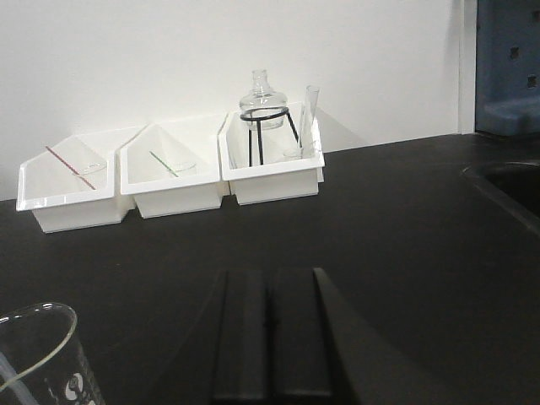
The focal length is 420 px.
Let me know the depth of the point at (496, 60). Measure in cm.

~74.5 cm.

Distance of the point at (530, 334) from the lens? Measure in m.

~0.336 m.

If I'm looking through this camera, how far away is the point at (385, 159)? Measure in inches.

~29.7 in.

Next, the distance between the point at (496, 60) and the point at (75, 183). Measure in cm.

~78.4 cm.

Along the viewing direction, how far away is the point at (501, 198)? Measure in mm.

~546 mm.

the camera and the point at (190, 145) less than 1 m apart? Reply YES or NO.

YES.

